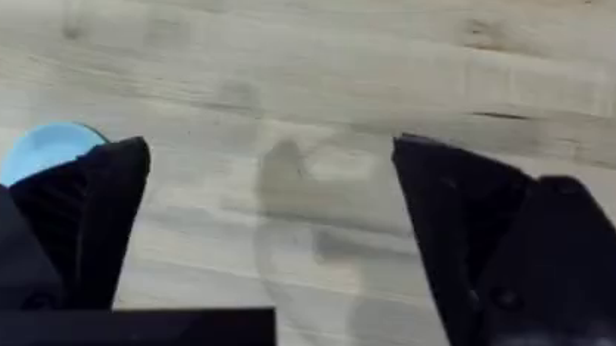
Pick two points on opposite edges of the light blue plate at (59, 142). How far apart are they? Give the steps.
True size ≈ 9.2 cm
Edges: (2, 165), (92, 128)
Size in pixels = √((92 − 2)² + (165 − 128)²) = 97 px
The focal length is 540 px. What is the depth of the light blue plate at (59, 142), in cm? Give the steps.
Distance from the camera = focal length × true size ÷ size in pixels = 540 × 9.2 ÷ 97 = 51.2 cm
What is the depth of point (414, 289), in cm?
48.3
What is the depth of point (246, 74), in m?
0.50
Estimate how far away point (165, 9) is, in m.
0.51
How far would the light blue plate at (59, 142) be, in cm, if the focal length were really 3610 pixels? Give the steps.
Distance from the camera = focal length × true size ÷ size in pixels = 3610 × 9.2 ÷ 97 = 342.4 cm
